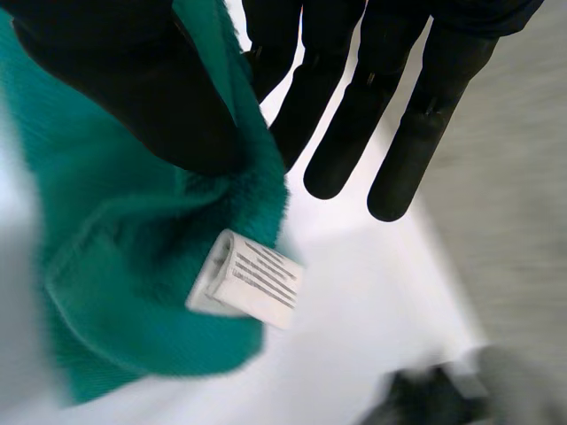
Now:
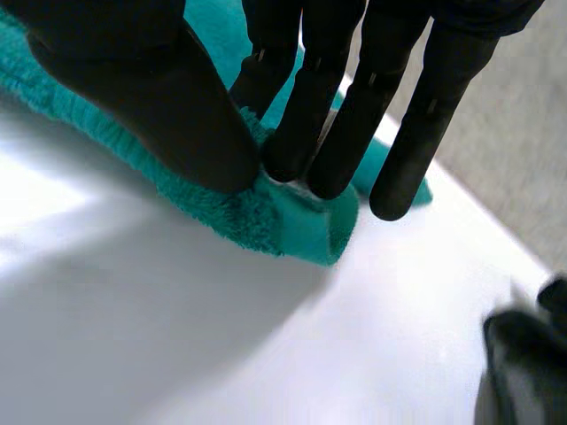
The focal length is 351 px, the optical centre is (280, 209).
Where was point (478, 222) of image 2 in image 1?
[430, 287]
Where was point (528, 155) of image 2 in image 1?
[490, 245]
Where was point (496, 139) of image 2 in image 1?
[470, 224]
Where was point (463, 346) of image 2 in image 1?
[364, 386]
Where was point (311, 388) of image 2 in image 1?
[253, 391]
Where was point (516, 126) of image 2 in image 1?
[489, 220]
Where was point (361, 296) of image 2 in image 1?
[304, 338]
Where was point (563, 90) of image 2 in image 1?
[532, 207]
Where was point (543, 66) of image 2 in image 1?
[524, 182]
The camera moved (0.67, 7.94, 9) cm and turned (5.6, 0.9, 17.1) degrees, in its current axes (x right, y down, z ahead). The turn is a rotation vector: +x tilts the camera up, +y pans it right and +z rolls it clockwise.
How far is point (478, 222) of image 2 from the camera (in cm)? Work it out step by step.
In image 1: (430, 287)
Lens distortion: small
With the camera's turn undone = (430, 287) rotated by (-5.6, -0.9, -17.1) degrees = (448, 275)
Shift in y = 275 - 222 = 53 px
Pixels from centre = 275 - 209 = 66 px
Depth = (focal length · move down - pixels from centre · move ahead) / shift = (351 · 7.94 - 66 · 9) / 53 = (2786.94 - 594) / 53 = 2192.94 / 53 = 41.4 cm
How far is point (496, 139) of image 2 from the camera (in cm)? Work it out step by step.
In image 1: (470, 224)
Lens distortion: small
With the camera's turn undone = (470, 224) rotated by (-5.6, -0.9, -17.1) degrees = (464, 202)
Shift in y = 202 - 139 = 63 px
Pixels from centre = 202 - 209 = -7 px
Depth = (focal length · move down - pixels from centre · move ahead) / shift = (351 · 7.94 - (-7) · 9) / 63 = (2786.94 - (-63)) / 63 = 2849.94 / 63 = 45.2 cm
